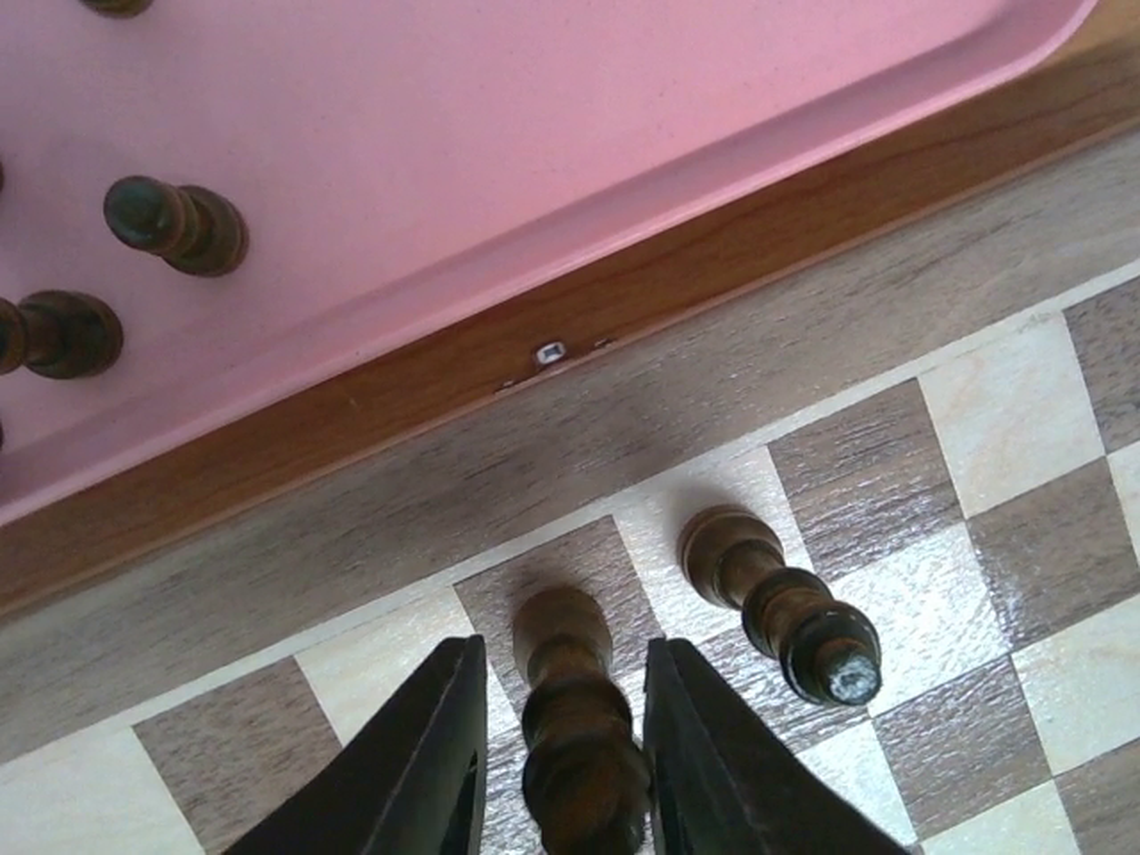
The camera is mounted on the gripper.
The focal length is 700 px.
(1) For the turned wooden spindle at pixel <822, 640> and the pink tray at pixel <421, 159>, which is farther from the camera?
Solution: The farther one is the pink tray.
(2) Edge to edge, how wide is the turned wooden spindle at pixel <822, 640>?
Solution: Somewhere near 1.2 cm.
